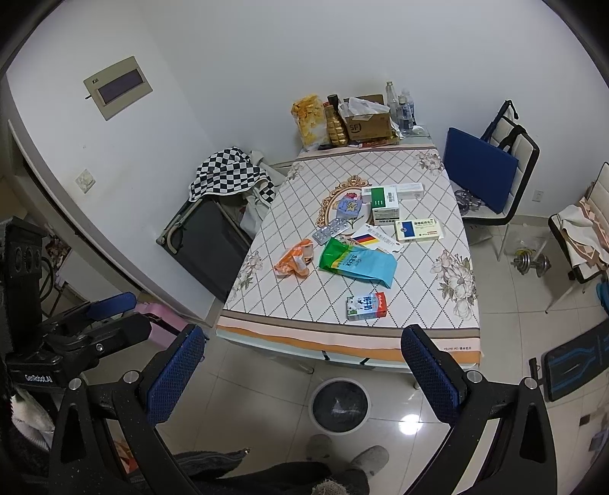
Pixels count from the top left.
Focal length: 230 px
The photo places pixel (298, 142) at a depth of 51 inches.
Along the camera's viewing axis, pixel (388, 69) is 31 inches out.
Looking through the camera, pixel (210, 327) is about 59 inches away.
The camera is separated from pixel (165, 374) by 3 inches.
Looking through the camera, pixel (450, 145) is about 38 inches away.
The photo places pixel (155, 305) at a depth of 45 inches.
